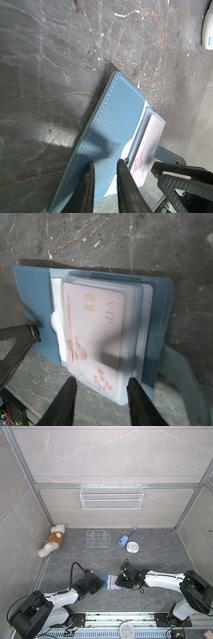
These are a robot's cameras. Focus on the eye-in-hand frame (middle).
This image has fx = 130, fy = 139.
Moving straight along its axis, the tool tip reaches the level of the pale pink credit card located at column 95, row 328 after 0.023 m.
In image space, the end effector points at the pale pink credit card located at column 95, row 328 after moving up.
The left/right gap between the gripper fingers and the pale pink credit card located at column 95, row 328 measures 0.004 m to the left.
